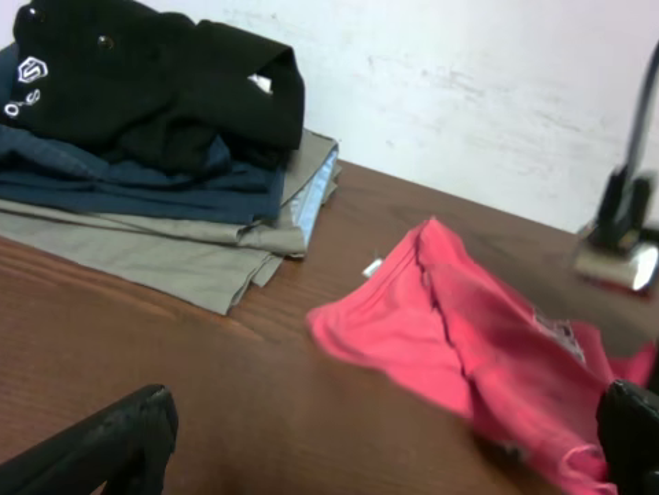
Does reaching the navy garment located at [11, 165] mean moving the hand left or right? left
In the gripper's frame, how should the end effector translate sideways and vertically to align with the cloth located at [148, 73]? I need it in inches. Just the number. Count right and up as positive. -7.8, 1.6
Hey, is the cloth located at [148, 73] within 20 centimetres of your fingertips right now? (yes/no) No
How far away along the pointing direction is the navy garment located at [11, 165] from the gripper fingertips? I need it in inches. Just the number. 9.3
